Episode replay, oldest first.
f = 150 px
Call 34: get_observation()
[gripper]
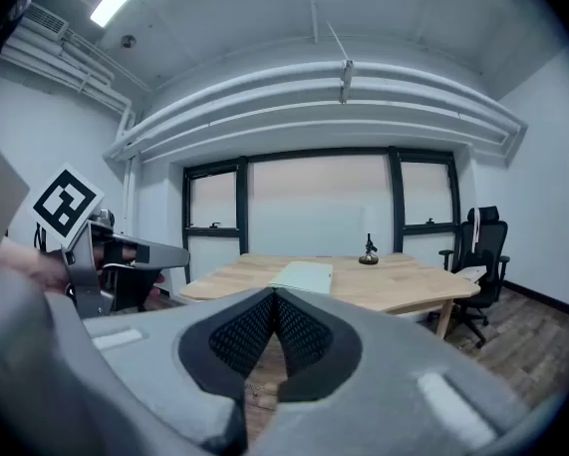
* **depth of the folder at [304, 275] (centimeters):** 65.9
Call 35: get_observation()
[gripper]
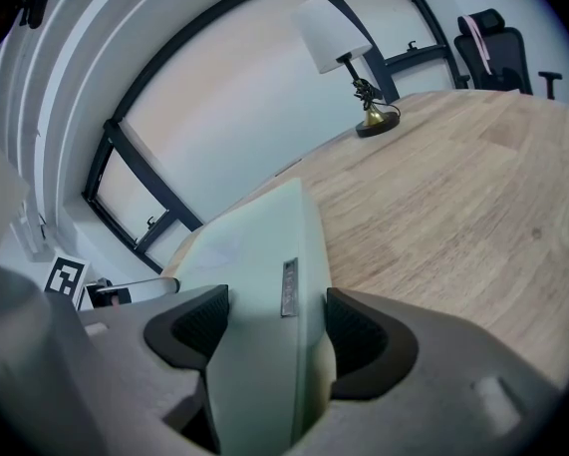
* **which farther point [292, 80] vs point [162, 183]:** point [162, 183]
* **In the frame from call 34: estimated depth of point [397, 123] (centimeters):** 102.7
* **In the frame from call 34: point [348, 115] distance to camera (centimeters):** 108.9
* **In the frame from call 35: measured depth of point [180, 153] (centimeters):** 80.1
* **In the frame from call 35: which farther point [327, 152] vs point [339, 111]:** point [339, 111]
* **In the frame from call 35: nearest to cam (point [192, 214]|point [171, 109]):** point [171, 109]
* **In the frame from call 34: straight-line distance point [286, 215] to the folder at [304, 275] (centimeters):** 100.9
